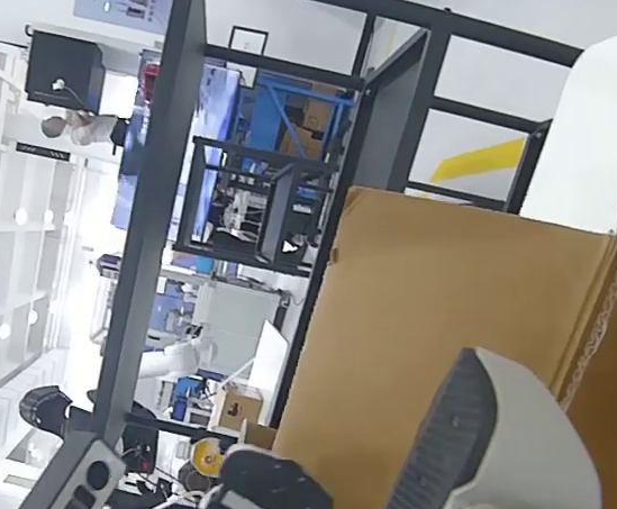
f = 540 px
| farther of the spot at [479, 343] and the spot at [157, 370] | spot at [157, 370] |
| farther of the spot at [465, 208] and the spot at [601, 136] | spot at [601, 136] |
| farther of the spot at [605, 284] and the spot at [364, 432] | spot at [364, 432] |
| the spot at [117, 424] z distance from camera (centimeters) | 87.1 |
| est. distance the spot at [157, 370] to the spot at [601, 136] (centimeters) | 132.2 |
